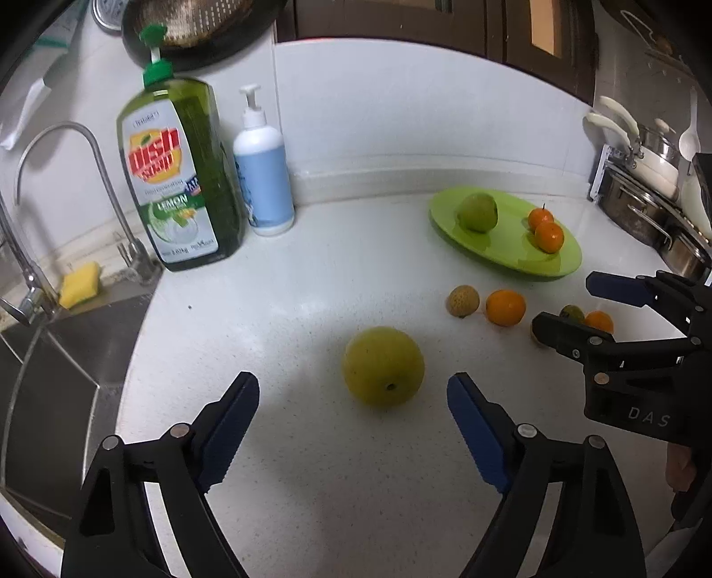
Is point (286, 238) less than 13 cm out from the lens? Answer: No.
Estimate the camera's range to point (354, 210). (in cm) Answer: 37.2 cm.
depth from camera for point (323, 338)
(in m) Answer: 0.216 m.
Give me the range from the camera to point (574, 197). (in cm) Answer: 47.5 cm.
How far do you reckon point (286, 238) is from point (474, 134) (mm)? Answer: 357 mm.
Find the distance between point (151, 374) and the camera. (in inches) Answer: 7.4 in.
